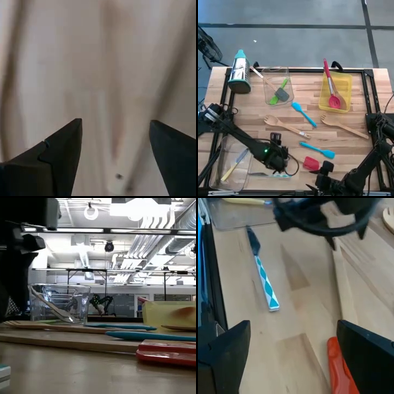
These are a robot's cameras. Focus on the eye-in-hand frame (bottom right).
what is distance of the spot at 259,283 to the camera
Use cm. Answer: 27.9
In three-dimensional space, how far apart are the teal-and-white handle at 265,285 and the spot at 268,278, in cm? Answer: 2.6
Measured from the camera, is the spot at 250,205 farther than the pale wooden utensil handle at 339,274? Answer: yes
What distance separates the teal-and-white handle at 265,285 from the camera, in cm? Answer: 26.2
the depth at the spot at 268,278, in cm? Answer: 28.5
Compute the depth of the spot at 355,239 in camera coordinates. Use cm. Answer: 35.7
